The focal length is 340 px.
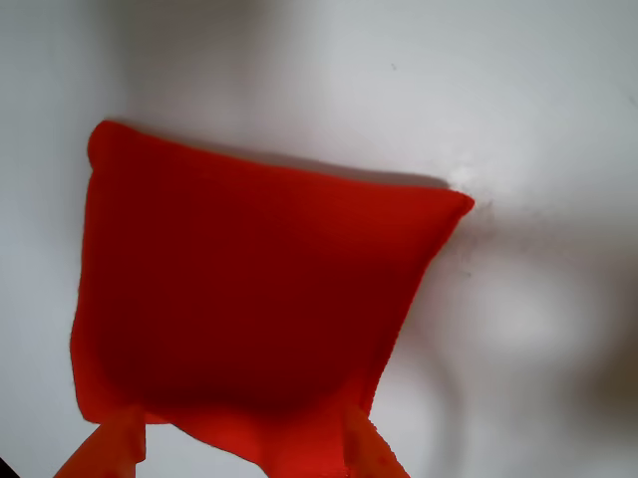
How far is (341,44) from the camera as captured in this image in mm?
106

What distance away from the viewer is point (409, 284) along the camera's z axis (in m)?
0.115

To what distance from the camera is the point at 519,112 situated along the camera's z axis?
0.352 feet

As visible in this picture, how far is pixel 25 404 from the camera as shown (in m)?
0.170

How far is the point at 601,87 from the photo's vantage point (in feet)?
0.335

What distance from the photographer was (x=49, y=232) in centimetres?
13.4

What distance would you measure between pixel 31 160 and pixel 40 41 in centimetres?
4.1

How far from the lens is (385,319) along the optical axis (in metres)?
0.119

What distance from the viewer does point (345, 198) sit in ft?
0.360

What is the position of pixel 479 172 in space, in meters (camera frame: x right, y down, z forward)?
(0.052, -0.023, 0.111)

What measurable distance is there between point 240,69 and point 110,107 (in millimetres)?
46

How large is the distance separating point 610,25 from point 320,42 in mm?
86

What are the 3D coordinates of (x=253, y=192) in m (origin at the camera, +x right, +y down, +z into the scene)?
(-0.021, -0.017, 0.114)

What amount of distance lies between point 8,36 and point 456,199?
0.499 ft

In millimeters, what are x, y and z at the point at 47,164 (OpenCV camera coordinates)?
(-97, -28, 124)

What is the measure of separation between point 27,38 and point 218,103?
64 mm

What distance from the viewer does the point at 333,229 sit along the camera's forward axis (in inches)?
4.39

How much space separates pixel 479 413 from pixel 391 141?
0.369 feet
